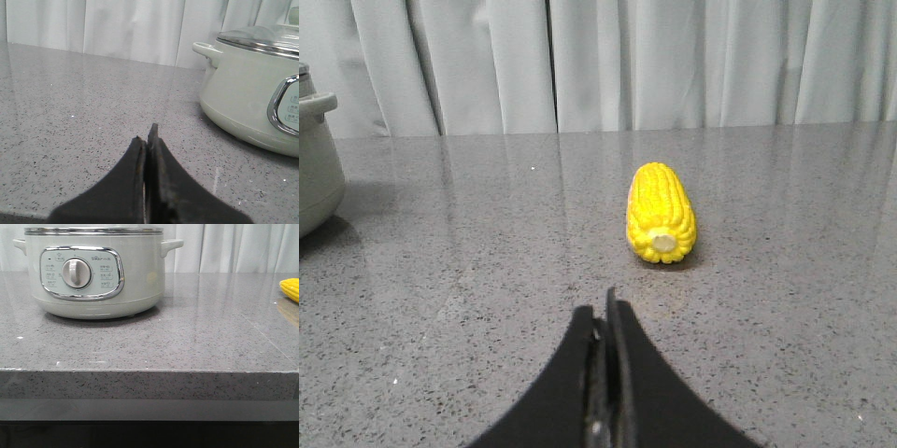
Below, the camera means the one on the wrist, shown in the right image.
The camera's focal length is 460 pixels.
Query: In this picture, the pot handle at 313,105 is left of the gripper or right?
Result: left
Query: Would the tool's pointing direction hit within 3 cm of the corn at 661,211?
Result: no
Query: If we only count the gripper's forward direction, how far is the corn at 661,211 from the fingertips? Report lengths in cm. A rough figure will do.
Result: 21 cm
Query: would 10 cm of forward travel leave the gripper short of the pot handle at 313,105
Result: yes
